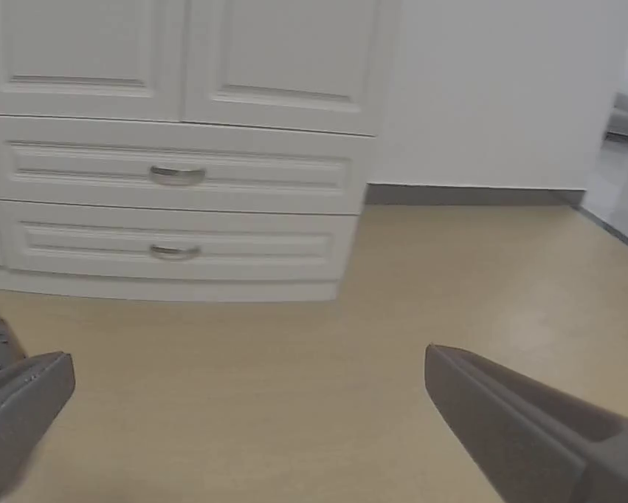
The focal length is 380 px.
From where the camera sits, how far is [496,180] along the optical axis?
166.1 centimetres

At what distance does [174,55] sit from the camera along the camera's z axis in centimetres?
56.2

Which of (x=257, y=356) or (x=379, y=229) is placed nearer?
(x=257, y=356)

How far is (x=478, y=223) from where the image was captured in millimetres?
1588

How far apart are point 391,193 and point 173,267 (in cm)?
102.2

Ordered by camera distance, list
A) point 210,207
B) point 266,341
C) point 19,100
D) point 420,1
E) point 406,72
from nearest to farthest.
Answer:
point 19,100 < point 210,207 < point 266,341 < point 420,1 < point 406,72

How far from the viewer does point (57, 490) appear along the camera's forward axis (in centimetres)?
48.1

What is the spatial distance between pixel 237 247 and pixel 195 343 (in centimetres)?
23.0

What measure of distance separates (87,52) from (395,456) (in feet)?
2.947

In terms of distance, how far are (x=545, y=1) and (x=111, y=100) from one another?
1594 mm

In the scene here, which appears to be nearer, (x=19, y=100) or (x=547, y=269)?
(x=19, y=100)

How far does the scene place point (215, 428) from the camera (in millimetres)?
663

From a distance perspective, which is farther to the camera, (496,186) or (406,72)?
(496,186)

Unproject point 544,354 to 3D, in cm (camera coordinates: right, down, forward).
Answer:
(60.7, 28.6, 97.2)

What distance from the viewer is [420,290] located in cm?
113.3

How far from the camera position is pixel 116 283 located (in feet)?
2.672

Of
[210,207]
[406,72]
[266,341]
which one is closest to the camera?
[210,207]

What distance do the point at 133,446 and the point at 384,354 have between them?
0.558 metres

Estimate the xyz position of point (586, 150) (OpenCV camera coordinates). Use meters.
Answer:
(1.415, -0.440, 1.752)

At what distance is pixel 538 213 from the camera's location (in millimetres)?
1788

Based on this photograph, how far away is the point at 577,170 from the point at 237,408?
78.32 inches

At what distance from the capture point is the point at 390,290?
110.6 cm

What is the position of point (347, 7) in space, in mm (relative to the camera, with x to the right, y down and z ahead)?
(76, -427, 598)
